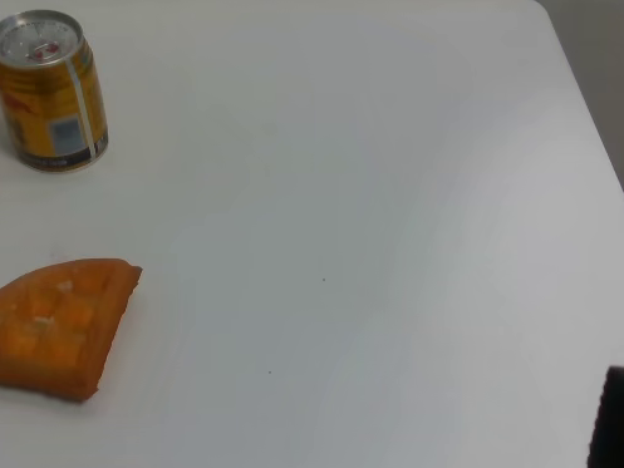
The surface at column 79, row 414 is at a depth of 15.9 in.
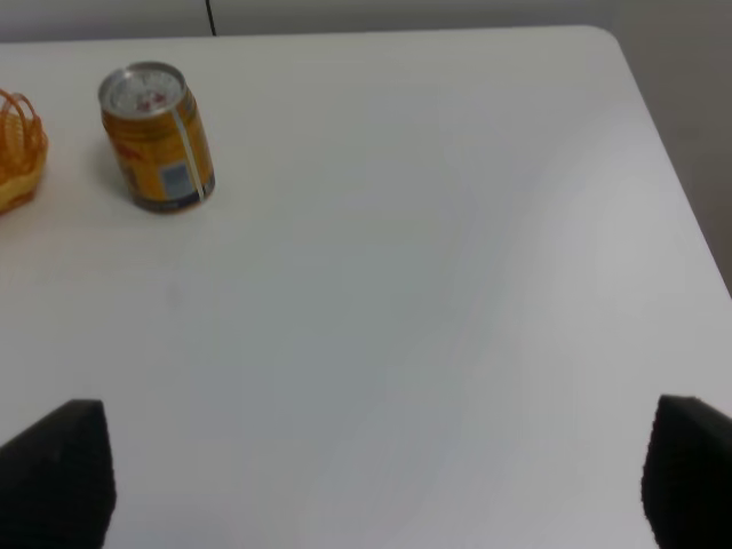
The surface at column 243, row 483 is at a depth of 15.4 in.
